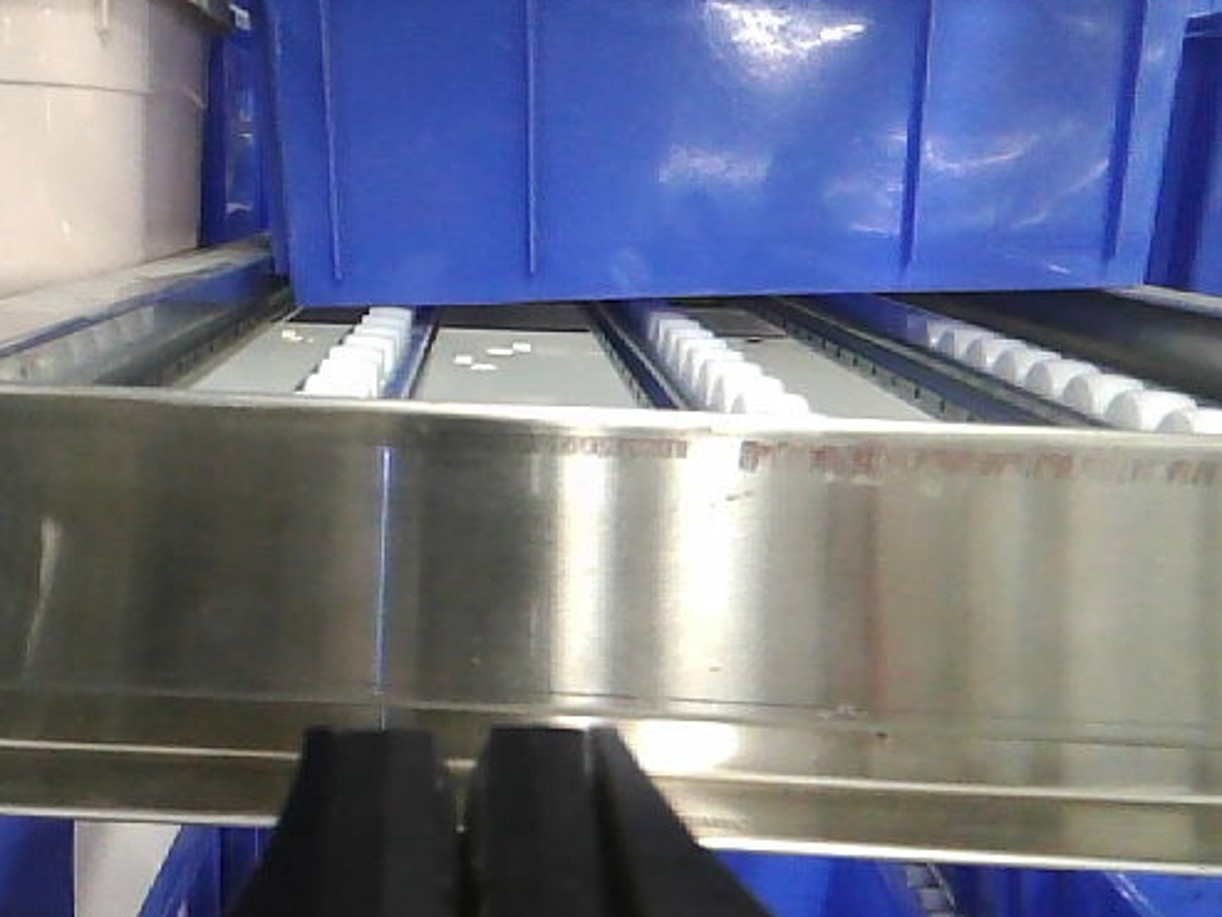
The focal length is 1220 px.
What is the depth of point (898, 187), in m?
0.606
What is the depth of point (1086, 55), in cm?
58.2
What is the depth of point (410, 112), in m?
0.604
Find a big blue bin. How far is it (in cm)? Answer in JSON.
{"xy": [861, 107], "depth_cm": 59.4}
